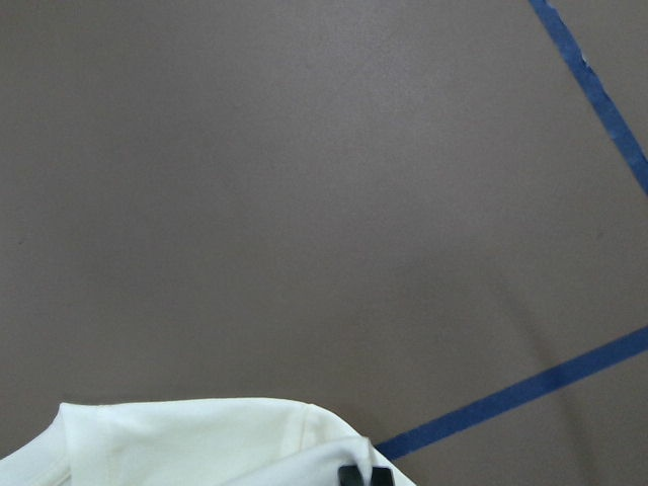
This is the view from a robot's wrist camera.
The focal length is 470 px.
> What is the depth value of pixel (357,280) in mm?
247 millimetres
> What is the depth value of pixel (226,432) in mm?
242 millimetres
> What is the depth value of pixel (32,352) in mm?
268 millimetres
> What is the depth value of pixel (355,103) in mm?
261 millimetres
